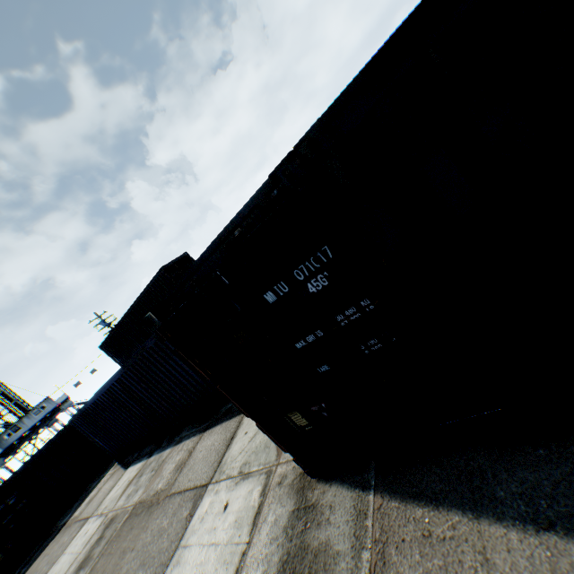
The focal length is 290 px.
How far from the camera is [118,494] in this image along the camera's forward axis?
9.62 m

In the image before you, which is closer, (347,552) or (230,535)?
(347,552)

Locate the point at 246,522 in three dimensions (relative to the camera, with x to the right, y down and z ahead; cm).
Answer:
(-59, 338, 412)

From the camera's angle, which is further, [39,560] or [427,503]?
[39,560]

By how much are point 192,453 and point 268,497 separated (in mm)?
4371

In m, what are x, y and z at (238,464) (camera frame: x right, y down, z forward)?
(-0.94, 3.41, 5.52)

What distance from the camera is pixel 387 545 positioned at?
2566mm

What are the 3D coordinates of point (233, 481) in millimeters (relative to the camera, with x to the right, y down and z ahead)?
(-962, 3502, 5176)

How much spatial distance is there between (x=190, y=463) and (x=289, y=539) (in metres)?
4.82

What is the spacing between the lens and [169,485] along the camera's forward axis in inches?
281

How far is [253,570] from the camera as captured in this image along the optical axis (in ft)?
11.1

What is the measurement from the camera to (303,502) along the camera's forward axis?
3631 millimetres

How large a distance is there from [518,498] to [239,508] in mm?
3870

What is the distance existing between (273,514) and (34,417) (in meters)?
50.1

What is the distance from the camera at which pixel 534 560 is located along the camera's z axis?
1.87 m

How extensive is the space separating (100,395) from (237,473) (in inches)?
337

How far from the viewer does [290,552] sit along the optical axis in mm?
3230

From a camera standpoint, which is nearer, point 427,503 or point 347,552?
point 427,503

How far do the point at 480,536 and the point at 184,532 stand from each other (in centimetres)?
502

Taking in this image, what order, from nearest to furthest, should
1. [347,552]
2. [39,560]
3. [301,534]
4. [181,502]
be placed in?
[347,552] < [301,534] < [181,502] < [39,560]

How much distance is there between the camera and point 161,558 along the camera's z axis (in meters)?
4.96

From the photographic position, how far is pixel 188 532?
4969 millimetres

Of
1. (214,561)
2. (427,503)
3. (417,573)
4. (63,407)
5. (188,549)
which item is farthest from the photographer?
(63,407)
